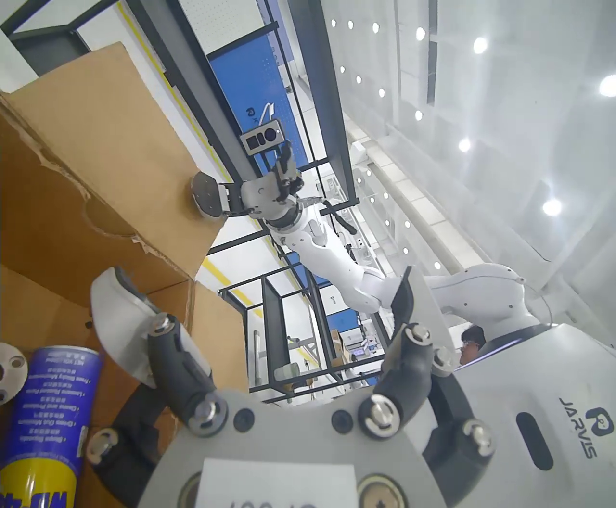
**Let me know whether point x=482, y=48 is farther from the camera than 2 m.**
yep

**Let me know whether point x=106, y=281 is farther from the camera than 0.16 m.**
nope

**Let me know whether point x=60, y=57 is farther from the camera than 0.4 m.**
yep

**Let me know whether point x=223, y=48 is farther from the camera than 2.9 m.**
nope

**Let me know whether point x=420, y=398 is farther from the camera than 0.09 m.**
nope

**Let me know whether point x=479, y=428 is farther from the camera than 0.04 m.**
yep

